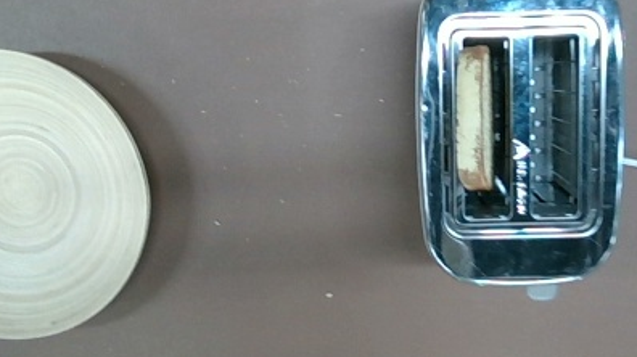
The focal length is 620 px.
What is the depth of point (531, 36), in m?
0.461
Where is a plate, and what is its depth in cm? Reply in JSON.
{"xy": [21, 187], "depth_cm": 65.5}
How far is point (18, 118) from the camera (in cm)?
64.1
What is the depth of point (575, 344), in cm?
67.6
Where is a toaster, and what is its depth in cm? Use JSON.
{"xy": [518, 36], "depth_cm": 46.2}
